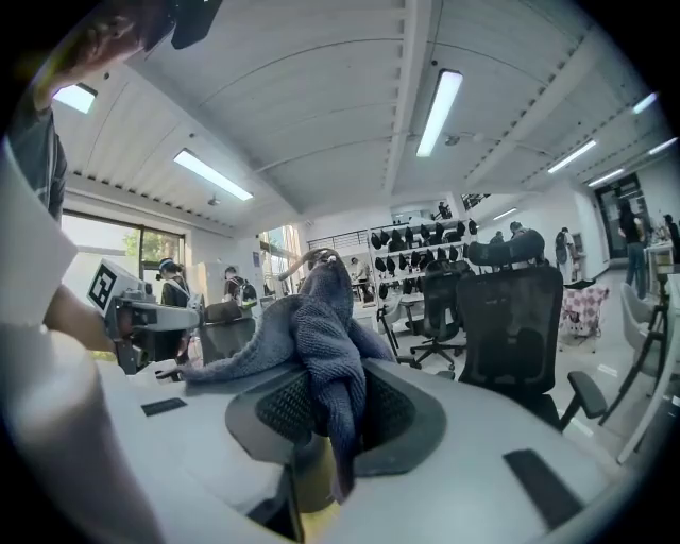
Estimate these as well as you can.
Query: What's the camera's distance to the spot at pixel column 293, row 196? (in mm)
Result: Approx. 2862 mm.
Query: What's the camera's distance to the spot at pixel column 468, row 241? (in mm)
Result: Approx. 2376 mm.
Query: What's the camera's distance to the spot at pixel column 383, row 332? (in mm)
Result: Approx. 1974 mm.
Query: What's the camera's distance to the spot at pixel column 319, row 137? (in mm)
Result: Approx. 1630 mm.
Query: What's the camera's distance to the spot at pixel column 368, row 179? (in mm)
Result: Approx. 2697 mm.
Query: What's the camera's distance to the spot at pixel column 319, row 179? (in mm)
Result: Approx. 2507 mm.
